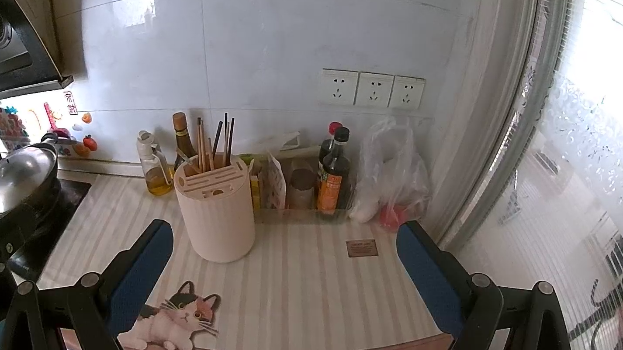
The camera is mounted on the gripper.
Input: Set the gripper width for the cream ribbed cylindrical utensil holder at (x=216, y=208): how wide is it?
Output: I'd put it at 13.7 cm.
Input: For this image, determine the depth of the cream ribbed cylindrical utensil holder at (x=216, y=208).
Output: Estimated at 45.2 cm.
